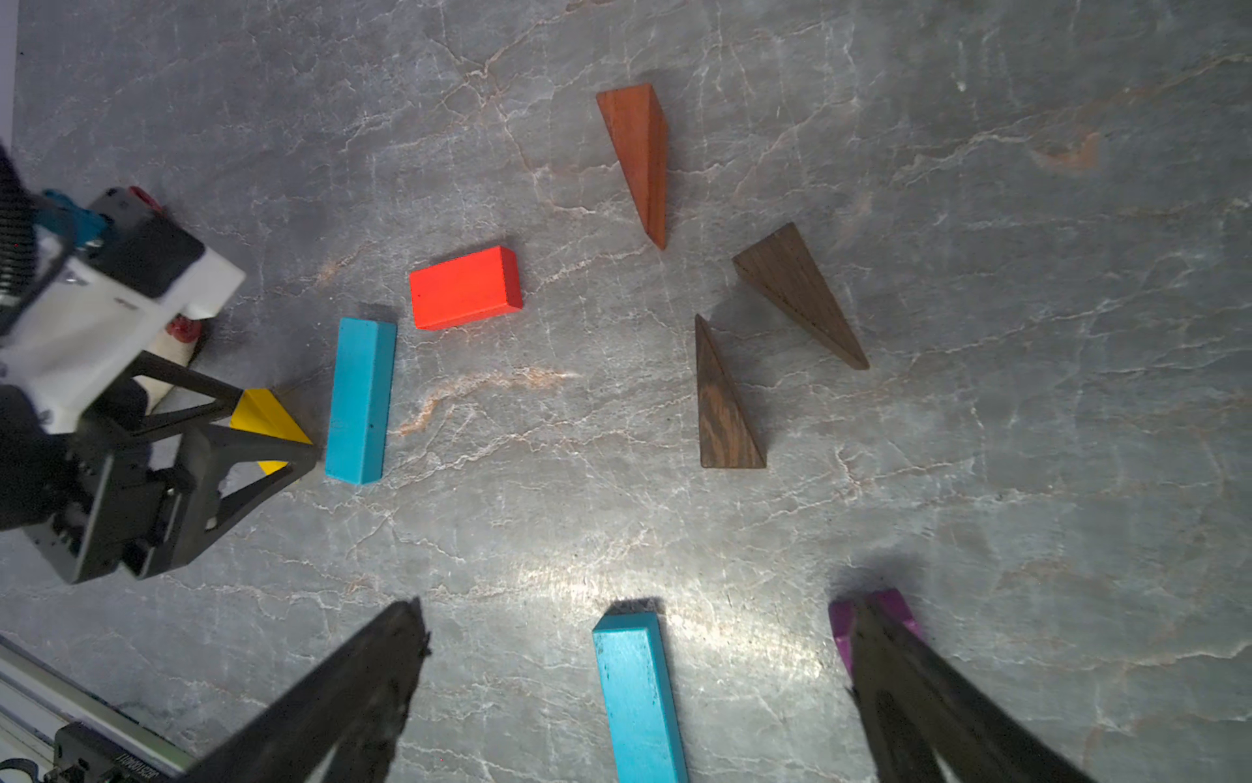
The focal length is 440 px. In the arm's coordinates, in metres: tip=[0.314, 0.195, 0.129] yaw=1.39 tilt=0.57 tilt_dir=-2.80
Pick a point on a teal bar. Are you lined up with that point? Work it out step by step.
Teal bar: pixel (649, 757)
Going straight down, the gripper lands at: (707, 504)
Error right in the picture ~ -0.024 m
Error up in the picture ~ -0.106 m
Picture right, in the arm's axes = (cos(yaw), sin(yaw)) = (cos(1.39), sin(1.39)) = (0.180, 0.984)
Picture up, in the arm's axes = (-sin(yaw), cos(yaw)) = (-0.984, 0.180)
Move = error right * picture right + error up * picture up = -0.024 * (0.180, 0.984) + (-0.106) * (-0.984, 0.180) = (0.100, -0.043) m
Goal = tip + move = (0.314, 0.195) + (0.100, -0.043) = (0.414, 0.152) m
Length of the move = sqrt(0.100**2 + (-0.043)**2) = 0.109 m
Lined up (within 0.02 m)? 0.109 >= 0.02, so no
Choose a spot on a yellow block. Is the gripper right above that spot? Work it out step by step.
Yellow block: pixel (258, 414)
Going straight down, the gripper lands at: (707, 504)
Error right in the picture ~ -0.278 m
Error up in the picture ~ 0.036 m
Picture right, in the arm's axes = (cos(yaw), sin(yaw)) = (cos(1.39), sin(1.39)) = (0.180, 0.984)
Picture up, in the arm's axes = (-sin(yaw), cos(yaw)) = (-0.984, 0.180)
Move = error right * picture right + error up * picture up = -0.278 * (0.180, 0.984) + 0.036 * (-0.984, 0.180) = (-0.085, -0.267) m
Goal = tip + move = (0.314, 0.195) + (-0.085, -0.267) = (0.229, -0.072) m
Length of the move = sqrt((-0.085)**2 + (-0.267)**2) = 0.280 m
Lined up (within 0.02 m)? 0.280 >= 0.02, so no
